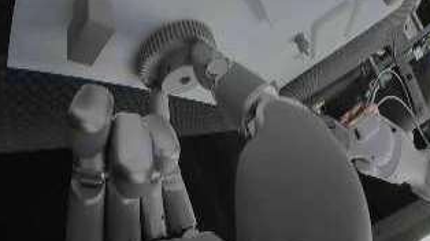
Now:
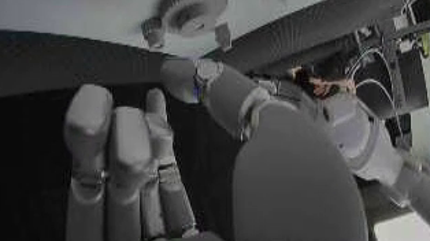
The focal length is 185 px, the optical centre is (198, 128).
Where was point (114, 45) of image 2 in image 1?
[201, 104]
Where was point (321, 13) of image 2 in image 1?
[338, 55]
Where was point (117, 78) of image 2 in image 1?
[187, 131]
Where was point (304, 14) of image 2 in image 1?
[326, 60]
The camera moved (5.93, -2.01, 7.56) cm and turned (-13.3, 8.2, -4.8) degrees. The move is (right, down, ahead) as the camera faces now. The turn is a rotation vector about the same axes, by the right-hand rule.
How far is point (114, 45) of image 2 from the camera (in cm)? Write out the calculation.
Match in image 1: (201, 104)
Lens distortion: too large to triangulate
Estimated depth: about 17.3 cm
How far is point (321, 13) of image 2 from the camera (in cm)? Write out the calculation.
Match in image 1: (338, 55)
Lens distortion: too large to triangulate
Estimated depth: about 25.9 cm
